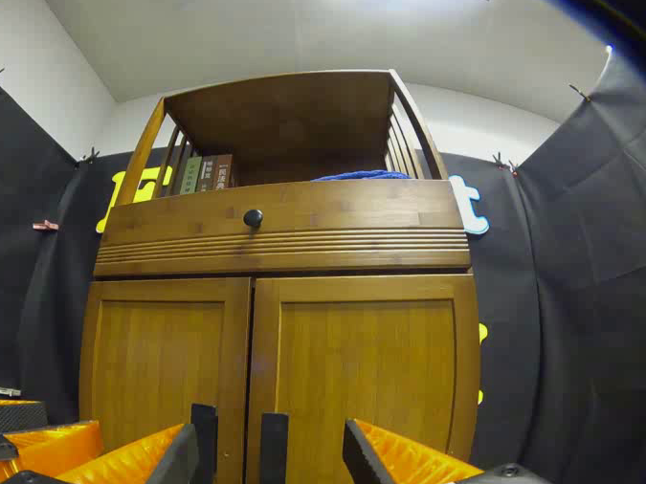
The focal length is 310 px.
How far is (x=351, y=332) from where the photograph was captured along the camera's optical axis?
342mm

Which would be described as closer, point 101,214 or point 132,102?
point 101,214

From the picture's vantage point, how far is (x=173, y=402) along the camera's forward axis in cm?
31.0

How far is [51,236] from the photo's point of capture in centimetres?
84.2

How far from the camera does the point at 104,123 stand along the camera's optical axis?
168.9 cm

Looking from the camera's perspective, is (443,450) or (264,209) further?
(264,209)

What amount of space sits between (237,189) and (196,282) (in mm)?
175

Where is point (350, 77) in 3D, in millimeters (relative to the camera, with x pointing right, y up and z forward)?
(88, 464, 661)

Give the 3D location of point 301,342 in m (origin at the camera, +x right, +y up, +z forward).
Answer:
(-0.022, -0.133, 0.340)

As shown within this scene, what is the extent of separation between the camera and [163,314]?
365 mm

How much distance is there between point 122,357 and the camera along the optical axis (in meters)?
0.34

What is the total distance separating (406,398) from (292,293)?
199 millimetres

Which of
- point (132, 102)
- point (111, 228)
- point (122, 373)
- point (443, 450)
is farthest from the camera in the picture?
point (132, 102)

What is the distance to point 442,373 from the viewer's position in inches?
12.24

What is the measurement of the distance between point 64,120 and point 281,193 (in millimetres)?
1863

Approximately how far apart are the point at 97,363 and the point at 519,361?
1.15 m

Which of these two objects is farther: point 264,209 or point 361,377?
point 264,209

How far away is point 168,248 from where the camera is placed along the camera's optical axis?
16.14 inches

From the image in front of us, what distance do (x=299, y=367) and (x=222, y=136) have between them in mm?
773

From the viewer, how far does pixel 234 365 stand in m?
0.33

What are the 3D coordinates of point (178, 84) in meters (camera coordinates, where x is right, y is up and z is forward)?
(-0.982, 1.396, 1.848)

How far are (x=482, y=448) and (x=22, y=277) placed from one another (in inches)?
67.87

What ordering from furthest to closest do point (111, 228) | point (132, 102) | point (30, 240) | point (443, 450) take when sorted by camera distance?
point (132, 102) > point (30, 240) > point (111, 228) > point (443, 450)
